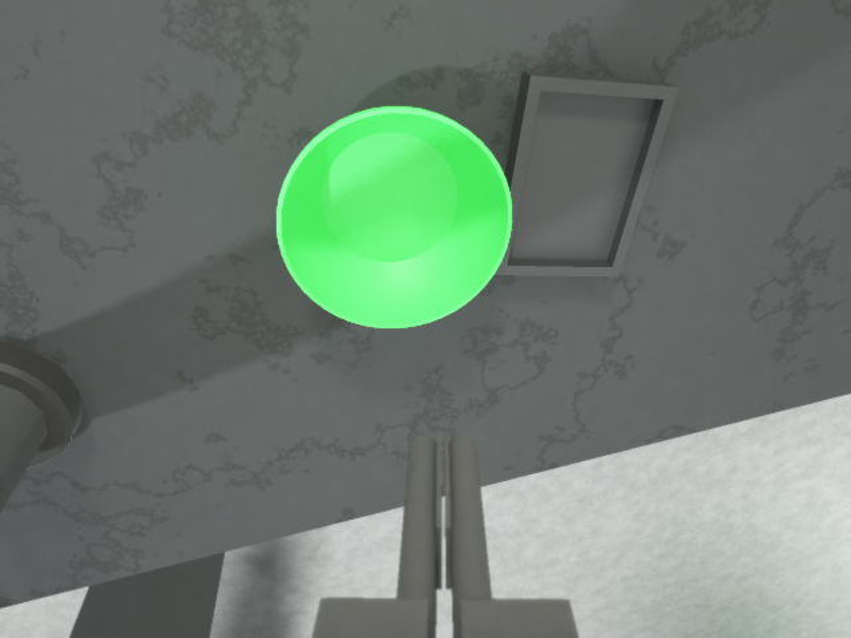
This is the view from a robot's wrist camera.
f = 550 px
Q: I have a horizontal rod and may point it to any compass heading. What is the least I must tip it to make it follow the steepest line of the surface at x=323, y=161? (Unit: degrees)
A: 54
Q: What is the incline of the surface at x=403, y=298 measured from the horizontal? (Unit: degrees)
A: 65
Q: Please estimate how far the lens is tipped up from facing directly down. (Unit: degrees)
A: 34
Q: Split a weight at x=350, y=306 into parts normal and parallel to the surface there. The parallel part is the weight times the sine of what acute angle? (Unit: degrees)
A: 77
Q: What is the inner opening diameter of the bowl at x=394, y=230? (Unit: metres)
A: 0.109
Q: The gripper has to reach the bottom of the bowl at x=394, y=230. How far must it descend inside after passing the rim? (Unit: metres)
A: 0.038
